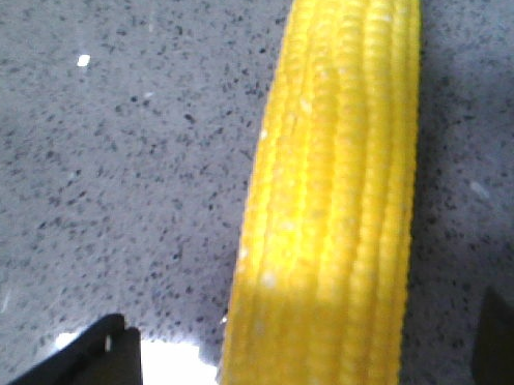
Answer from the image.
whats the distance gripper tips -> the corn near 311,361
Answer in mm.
18 mm

